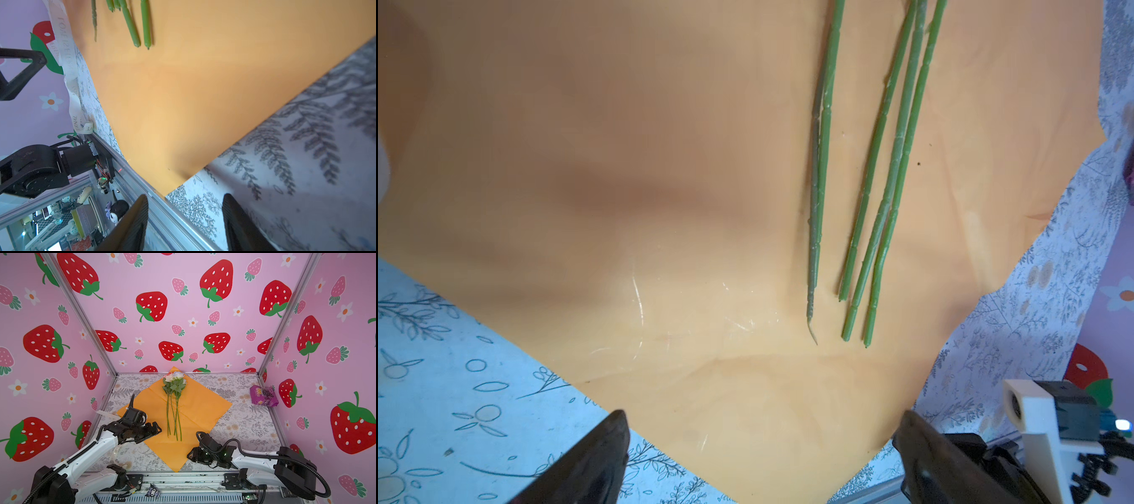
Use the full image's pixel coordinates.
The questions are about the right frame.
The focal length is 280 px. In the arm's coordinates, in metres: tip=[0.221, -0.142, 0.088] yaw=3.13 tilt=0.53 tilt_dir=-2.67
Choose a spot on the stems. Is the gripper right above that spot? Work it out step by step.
Stems: pixel (896, 152)
Spot straight below the gripper: (698, 328)
Offset right in the picture ≈ 0.148 m
Offset up in the picture ≈ 0.098 m
Picture right, in the arm's axes = (cos(yaw), sin(yaw)) = (cos(3.13), sin(3.13)) = (-1.000, 0.012)
Picture up, in the arm's axes = (-sin(yaw), cos(yaw)) = (-0.012, -1.000)
Move = offset right * picture right + offset up * picture up = 0.148 * (-1.000, 0.012) + 0.098 * (-0.012, -1.000) = (-0.149, -0.096) m
Target = tip + move = (0.221, -0.142) + (-0.149, -0.096) = (0.072, -0.238) m
Distance to move = sqrt((-0.149)^2 + (-0.096)^2) = 0.177 m
Lined up (within 0.02 m)? 0.177 >= 0.02, so no
